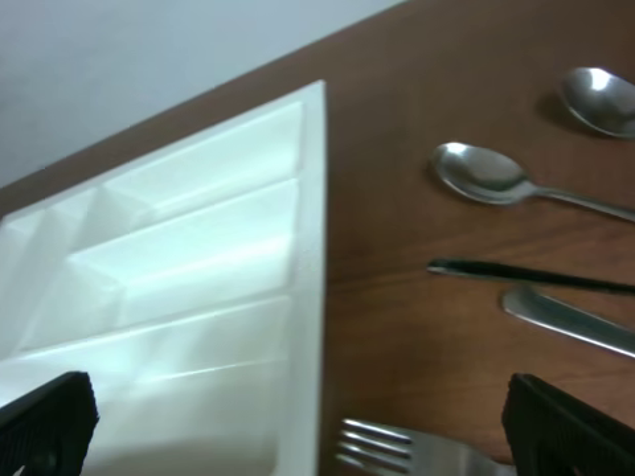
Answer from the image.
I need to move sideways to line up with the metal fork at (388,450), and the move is 4.6 centimetres right.
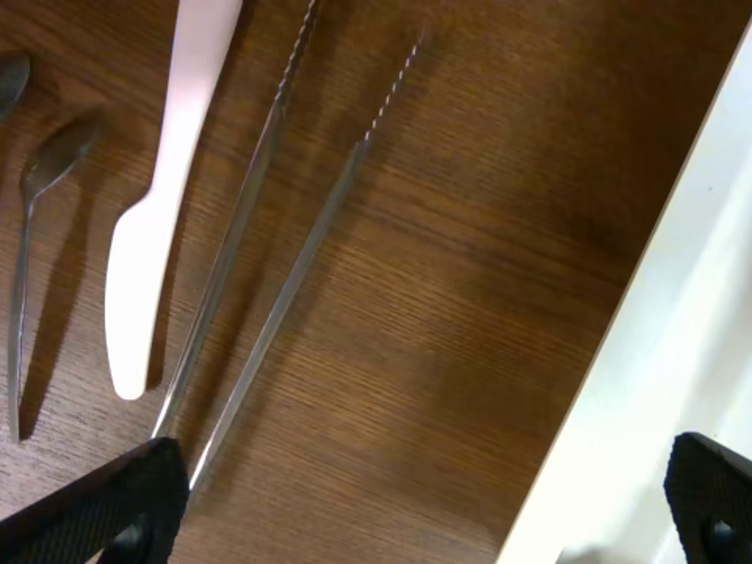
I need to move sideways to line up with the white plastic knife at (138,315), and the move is 11.4 centimetres left.
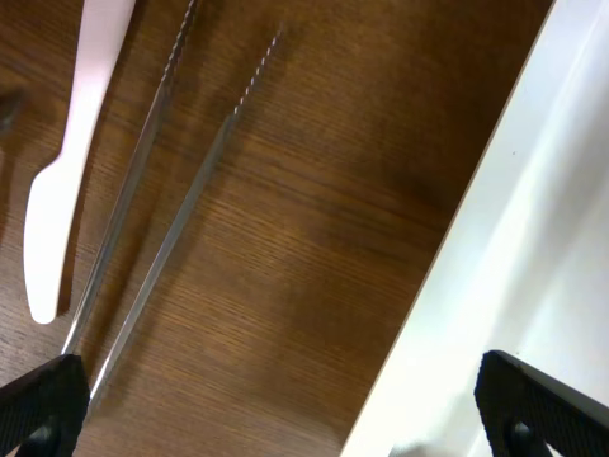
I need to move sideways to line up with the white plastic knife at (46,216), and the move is 11.4 centimetres left.
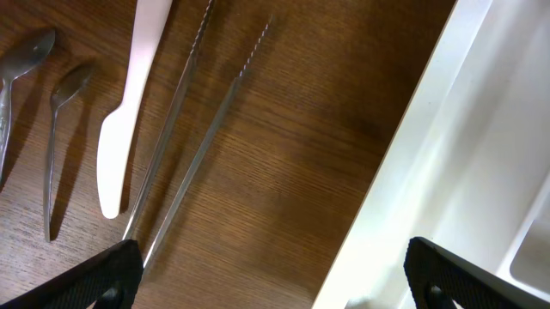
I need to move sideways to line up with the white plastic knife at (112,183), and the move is 11.6 centimetres left.
